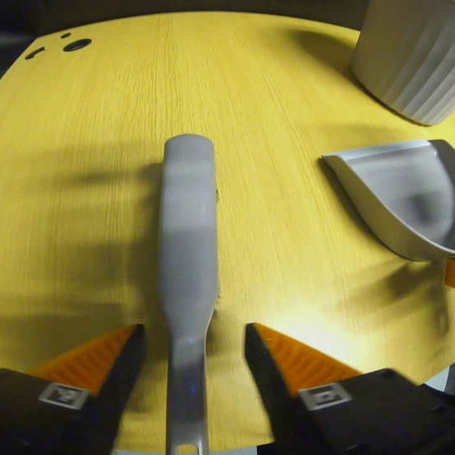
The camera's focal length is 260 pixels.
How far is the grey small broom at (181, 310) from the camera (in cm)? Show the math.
Physical size ≈ 2.7 cm
Edge pixels: (162, 310), (214, 310)
Size in pixels = 214 - 162 = 52 px
Depth = focal length × physical size / size in pixels = 260 × 2.7 / 52 = 13.5 cm
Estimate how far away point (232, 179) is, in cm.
22.7
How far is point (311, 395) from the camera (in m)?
0.060
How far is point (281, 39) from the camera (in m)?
0.345
